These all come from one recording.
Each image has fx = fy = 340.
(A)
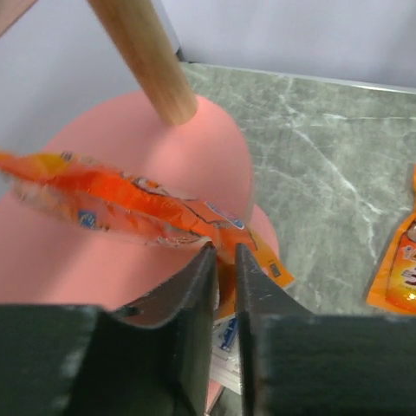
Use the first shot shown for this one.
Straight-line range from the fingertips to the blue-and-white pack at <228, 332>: 0.208 metres.
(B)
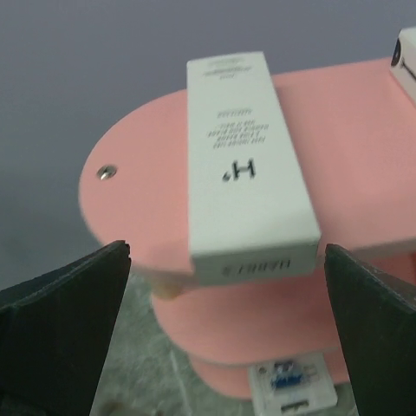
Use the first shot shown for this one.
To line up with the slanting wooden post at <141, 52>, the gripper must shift left.
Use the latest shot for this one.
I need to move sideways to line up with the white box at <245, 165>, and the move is 0.008 metres to the right.
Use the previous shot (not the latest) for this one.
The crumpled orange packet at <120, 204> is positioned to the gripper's left.
